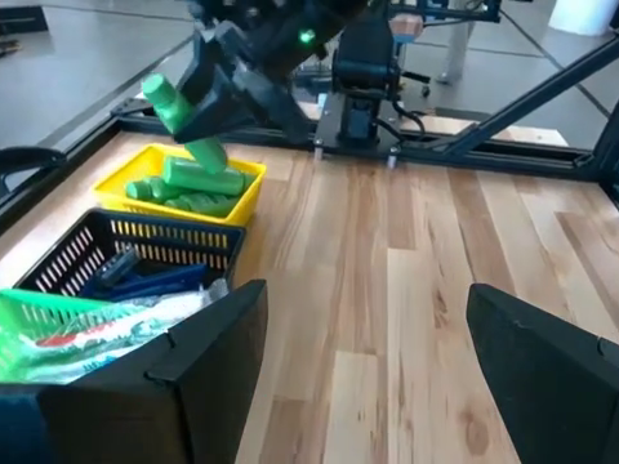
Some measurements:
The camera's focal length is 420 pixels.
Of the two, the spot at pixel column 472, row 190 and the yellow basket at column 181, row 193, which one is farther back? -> The spot at pixel column 472, row 190.
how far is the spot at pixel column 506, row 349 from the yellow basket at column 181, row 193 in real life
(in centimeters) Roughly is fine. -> 41 cm.
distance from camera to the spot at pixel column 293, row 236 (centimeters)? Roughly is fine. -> 48 cm.
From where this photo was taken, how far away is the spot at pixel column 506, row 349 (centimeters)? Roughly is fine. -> 8 cm.
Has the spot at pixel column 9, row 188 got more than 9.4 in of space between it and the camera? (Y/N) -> Y.
